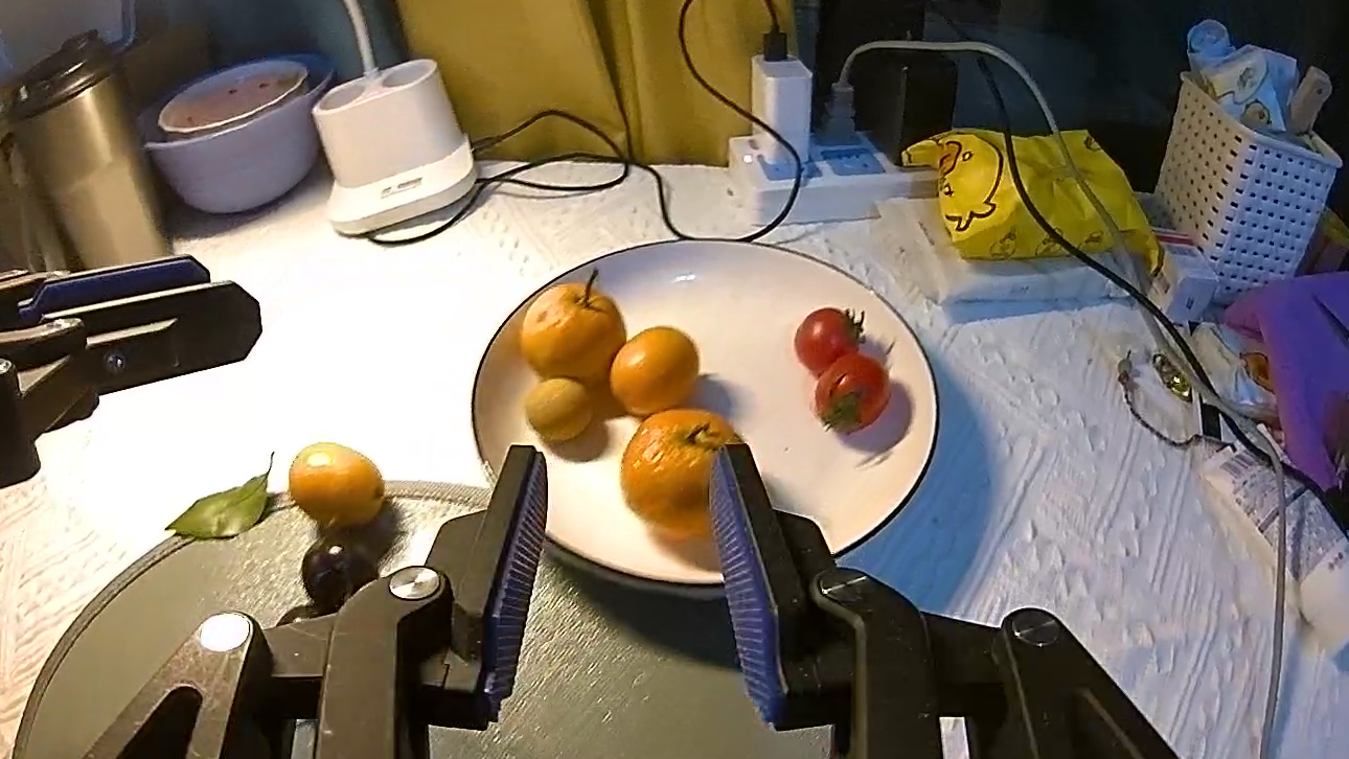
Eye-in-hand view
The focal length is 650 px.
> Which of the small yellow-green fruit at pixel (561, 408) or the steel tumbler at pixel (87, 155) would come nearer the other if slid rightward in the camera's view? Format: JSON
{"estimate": "the steel tumbler"}
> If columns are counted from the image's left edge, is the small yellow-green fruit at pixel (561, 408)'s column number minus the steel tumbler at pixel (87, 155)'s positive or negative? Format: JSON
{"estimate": "positive"}
